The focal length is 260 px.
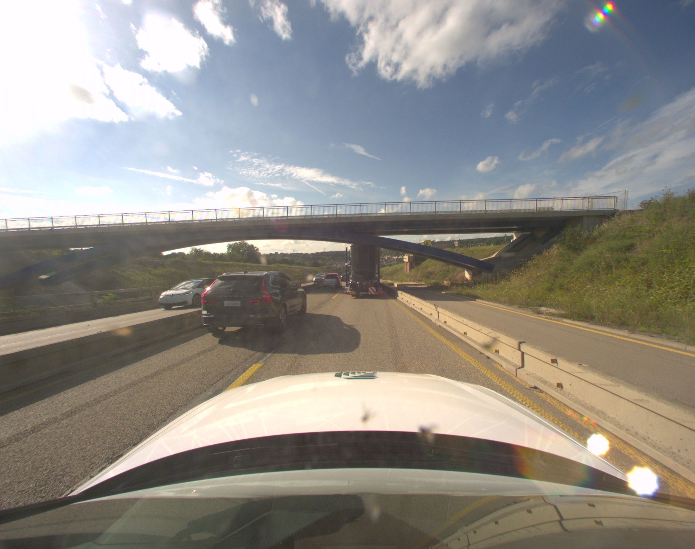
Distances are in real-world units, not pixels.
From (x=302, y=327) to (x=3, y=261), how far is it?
55.3 m

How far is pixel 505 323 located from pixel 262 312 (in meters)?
6.67

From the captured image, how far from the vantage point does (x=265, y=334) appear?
5818 mm

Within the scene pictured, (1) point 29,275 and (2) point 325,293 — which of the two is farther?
(1) point 29,275

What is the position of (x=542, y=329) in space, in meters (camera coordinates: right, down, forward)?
(4.94, 1.44, 6.75)

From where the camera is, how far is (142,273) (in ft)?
181

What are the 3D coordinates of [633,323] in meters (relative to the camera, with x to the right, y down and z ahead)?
(6.90, 1.22, 6.39)

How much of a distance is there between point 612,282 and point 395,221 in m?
18.4

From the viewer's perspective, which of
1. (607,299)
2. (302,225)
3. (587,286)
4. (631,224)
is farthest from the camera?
(302,225)

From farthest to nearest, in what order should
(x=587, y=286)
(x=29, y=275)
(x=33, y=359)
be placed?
(x=29, y=275), (x=587, y=286), (x=33, y=359)

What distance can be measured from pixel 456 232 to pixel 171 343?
109 feet

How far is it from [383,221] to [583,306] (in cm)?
1943

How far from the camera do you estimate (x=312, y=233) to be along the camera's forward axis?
28.8 meters

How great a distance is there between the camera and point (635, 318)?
255 inches

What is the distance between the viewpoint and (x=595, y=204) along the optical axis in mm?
25316

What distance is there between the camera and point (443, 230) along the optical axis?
108 ft

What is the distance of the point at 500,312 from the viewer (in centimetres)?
953

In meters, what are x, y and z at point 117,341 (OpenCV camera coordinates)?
(-4.64, 1.33, 5.13)

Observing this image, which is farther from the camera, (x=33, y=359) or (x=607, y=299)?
(x=607, y=299)

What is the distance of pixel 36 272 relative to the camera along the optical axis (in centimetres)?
3018

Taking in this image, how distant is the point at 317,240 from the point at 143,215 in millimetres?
18487

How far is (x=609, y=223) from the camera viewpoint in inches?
589
